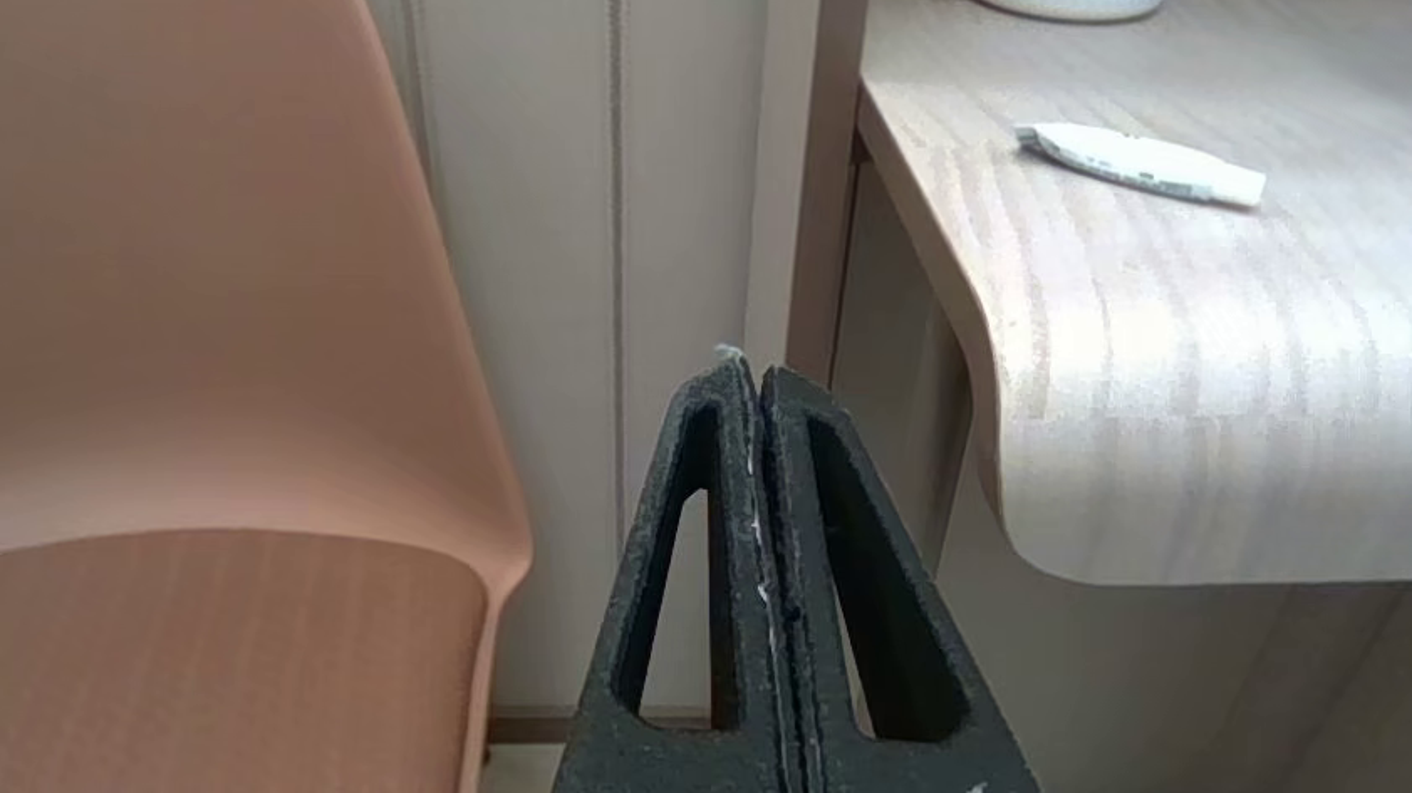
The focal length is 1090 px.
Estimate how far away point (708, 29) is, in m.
0.607
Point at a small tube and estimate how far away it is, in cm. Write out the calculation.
Position in the image: (1142, 165)
Endpoints: (1016, 132), (1263, 193)
Size in the image = sqrt((1263 - 1016)^2 + (193 - 132)^2) = 254 px
Real size: about 7.5 cm
Distance from the camera = focal length * real size / size in the image = 1090 * 7.5 / 254 = 32.2 cm
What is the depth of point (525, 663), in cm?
95.6
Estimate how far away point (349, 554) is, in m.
0.622
